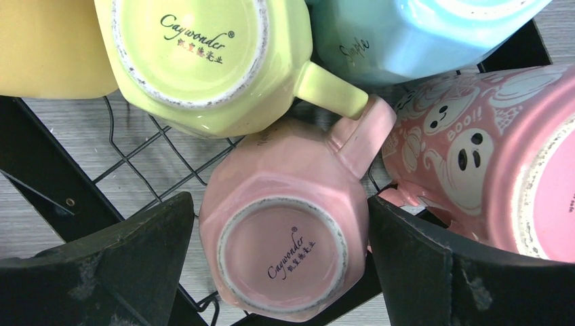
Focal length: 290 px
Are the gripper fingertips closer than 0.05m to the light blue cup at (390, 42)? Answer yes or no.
No.
